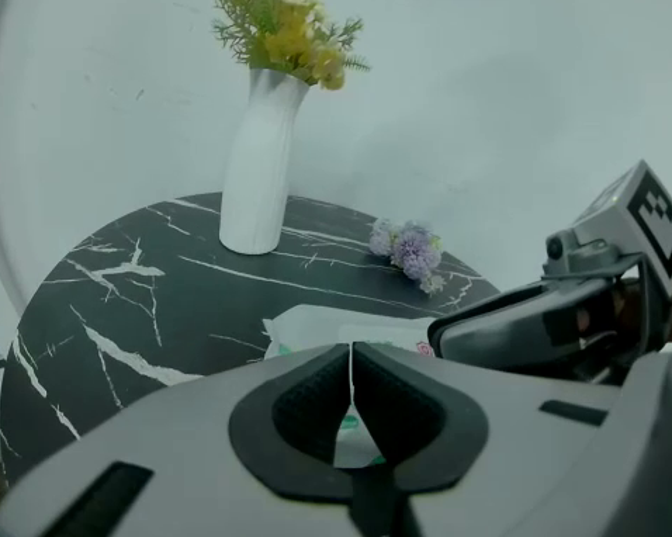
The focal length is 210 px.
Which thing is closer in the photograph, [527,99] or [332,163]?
[527,99]

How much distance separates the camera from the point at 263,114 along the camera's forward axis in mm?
208

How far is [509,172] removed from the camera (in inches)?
16.52

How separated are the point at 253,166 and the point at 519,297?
0.302 meters

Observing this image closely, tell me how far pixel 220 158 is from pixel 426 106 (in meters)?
0.601

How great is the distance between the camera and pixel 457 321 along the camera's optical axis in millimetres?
116

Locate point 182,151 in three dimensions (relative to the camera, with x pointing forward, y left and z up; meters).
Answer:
(0.343, 0.319, 0.229)

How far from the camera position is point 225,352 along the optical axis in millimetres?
172

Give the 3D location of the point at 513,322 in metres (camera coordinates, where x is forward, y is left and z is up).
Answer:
(0.086, -0.089, -0.030)

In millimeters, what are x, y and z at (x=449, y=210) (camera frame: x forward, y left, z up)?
(554, -332, 168)

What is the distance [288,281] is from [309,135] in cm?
48.5

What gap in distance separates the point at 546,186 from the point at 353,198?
24.18 inches

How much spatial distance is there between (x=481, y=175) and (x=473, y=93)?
0.803ft

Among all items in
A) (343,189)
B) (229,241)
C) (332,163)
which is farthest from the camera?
(343,189)

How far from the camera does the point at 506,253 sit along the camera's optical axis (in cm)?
47.8

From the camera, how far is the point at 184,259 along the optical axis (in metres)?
0.245

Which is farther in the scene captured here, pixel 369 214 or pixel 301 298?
pixel 369 214

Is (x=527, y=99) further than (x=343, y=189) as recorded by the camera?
No

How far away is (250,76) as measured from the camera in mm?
188

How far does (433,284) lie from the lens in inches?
13.55

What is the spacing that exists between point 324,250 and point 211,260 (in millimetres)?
184

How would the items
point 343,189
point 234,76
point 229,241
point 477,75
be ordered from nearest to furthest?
point 229,241 < point 234,76 < point 477,75 < point 343,189

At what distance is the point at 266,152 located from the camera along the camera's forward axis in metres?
0.231
